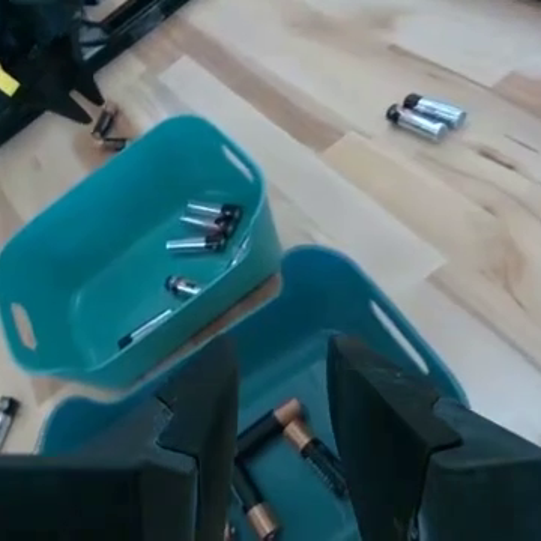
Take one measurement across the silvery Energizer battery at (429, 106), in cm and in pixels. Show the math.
Actual span ≈ 5.0 cm
Endpoints: (406, 96), (464, 122)
Apparent span = √((464 - 406)² + (122 - 96)²) = 64 px
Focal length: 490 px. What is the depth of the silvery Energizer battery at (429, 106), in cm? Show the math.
Distance from the camera = focal length × actual span / apparent span = 490 × 5.0 / 64 = 38.3 cm
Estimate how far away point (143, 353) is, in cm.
33.5
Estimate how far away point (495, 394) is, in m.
0.270
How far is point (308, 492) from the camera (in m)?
0.278
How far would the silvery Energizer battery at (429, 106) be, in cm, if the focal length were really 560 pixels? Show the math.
Distance from the camera = focal length × actual span / apparent span = 560 × 5.0 / 64 = 43.8 cm
